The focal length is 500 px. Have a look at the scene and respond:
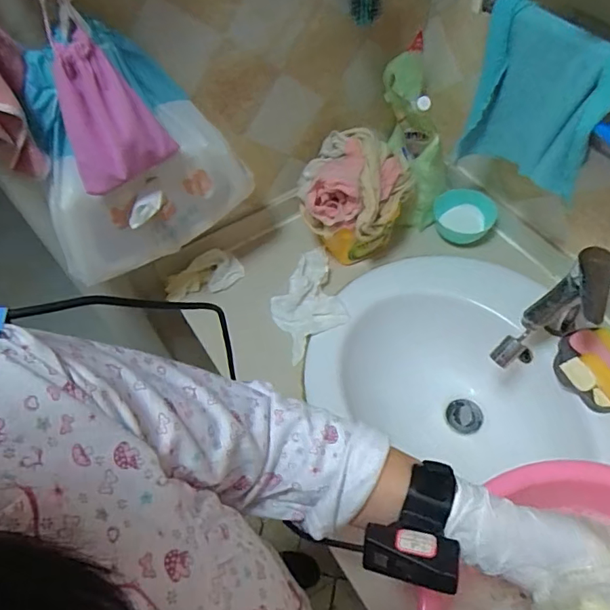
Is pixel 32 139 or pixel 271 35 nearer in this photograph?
pixel 32 139

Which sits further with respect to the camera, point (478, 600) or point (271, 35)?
point (271, 35)

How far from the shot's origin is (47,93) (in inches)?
19.67

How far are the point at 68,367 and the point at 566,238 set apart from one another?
2.435ft

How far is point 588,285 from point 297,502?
17.59 inches

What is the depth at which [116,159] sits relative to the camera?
1.678ft

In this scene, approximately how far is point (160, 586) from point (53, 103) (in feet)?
1.53

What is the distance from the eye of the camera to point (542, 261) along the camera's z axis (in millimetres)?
824

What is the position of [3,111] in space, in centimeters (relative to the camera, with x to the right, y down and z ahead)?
(-28.4, -18.3, 47.4)

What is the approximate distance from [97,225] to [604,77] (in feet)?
1.88

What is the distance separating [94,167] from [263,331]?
34.8 cm

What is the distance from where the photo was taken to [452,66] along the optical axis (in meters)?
0.79

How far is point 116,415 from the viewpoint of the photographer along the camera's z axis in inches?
10.99

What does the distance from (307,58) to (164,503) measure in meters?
0.64

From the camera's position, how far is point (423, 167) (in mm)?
770

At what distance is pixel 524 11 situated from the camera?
54.1cm

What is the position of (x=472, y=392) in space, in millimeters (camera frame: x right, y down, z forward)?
(276, 143, 825)

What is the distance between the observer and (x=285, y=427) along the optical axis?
1.318 feet

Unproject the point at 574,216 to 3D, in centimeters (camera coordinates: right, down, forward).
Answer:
(39.2, -12.9, 73.0)

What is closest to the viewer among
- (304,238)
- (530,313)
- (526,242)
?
(530,313)

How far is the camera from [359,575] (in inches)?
23.64

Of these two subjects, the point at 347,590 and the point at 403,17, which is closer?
the point at 403,17

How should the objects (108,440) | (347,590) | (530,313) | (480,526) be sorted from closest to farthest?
(108,440) → (480,526) → (530,313) → (347,590)
